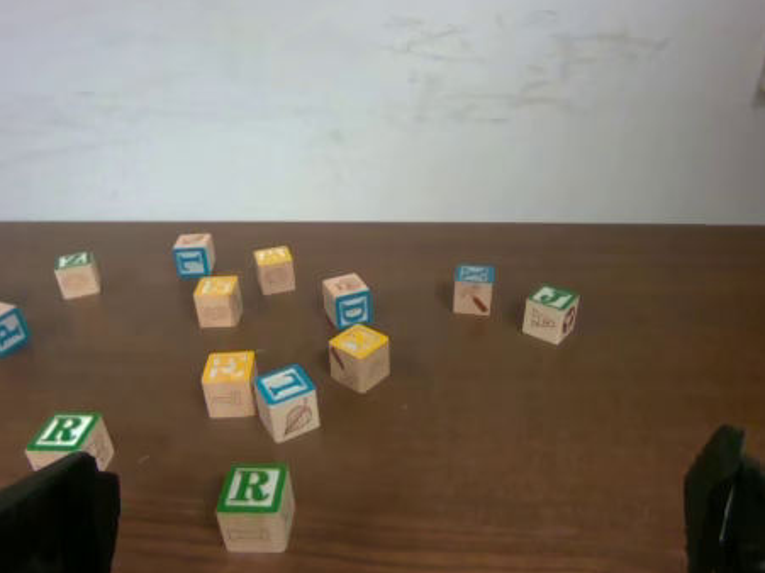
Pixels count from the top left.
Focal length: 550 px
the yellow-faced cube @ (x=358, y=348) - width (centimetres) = 3.9
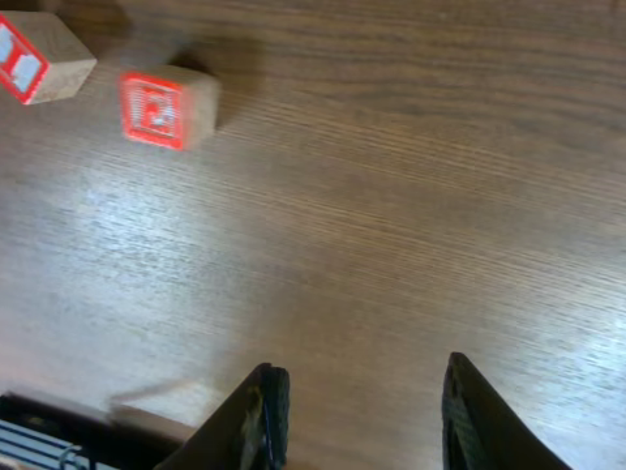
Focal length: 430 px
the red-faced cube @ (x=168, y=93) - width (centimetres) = 4.2
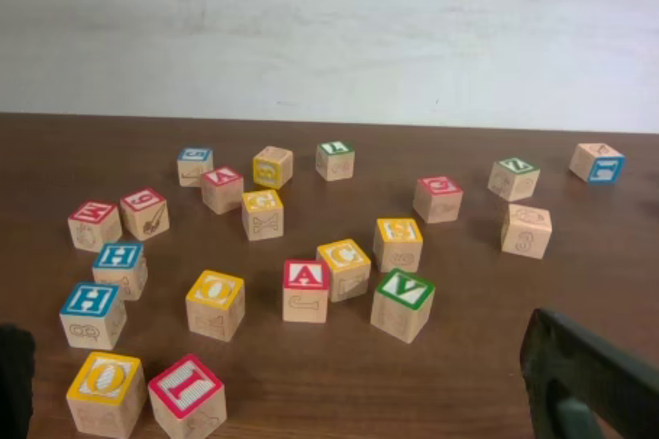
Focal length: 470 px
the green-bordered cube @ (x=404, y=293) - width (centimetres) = 3.7
